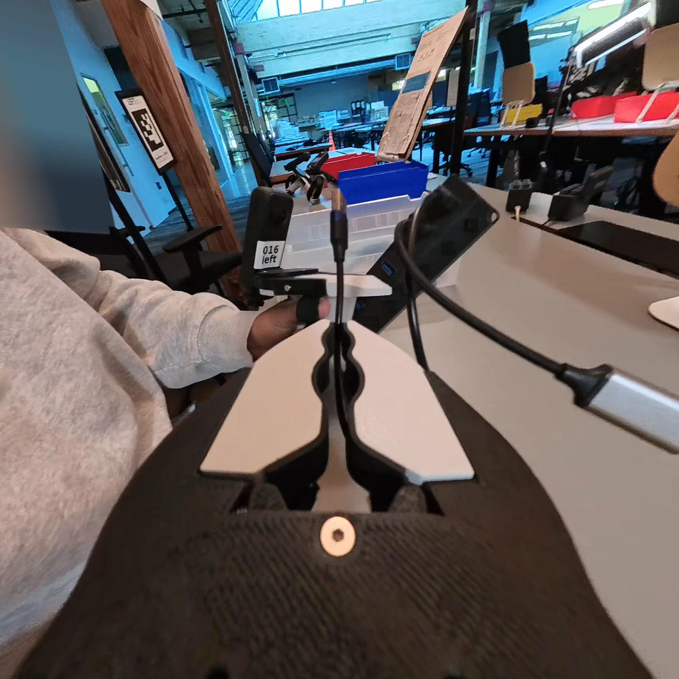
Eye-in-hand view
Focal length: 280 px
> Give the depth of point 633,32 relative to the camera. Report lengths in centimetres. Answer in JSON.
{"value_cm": 141.0}
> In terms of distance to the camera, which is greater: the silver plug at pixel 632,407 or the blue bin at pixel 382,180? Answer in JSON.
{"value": "blue bin"}
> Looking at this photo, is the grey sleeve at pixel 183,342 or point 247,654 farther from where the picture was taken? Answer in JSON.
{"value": "grey sleeve at pixel 183,342"}
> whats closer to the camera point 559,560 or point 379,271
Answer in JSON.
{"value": "point 559,560"}
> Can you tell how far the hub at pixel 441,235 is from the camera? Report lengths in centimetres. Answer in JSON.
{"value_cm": 21.9}
